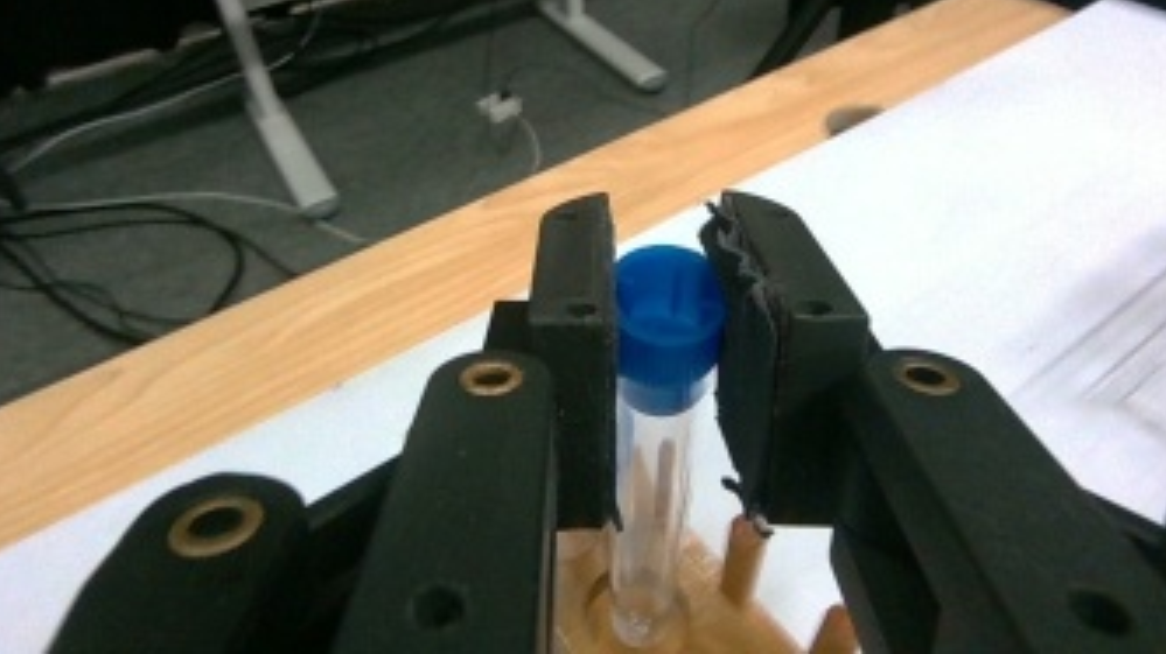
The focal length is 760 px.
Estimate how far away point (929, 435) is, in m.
0.062
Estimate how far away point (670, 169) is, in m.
0.456
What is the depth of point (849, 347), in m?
0.073
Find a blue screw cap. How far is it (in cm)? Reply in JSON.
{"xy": [670, 306], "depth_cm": 9.1}
